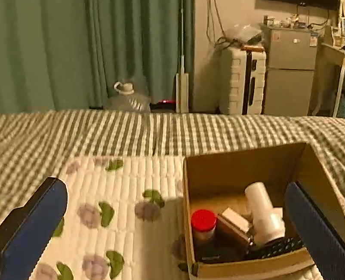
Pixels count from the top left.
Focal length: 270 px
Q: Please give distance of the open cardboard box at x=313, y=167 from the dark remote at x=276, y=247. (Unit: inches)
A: Around 5.8 inches.
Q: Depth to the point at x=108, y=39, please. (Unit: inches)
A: Around 83.7 inches.
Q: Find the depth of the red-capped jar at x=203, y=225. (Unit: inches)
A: Around 14.0 inches.
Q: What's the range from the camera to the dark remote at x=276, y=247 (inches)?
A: Around 13.4 inches.
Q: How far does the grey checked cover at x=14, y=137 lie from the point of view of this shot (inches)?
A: Around 23.2 inches.
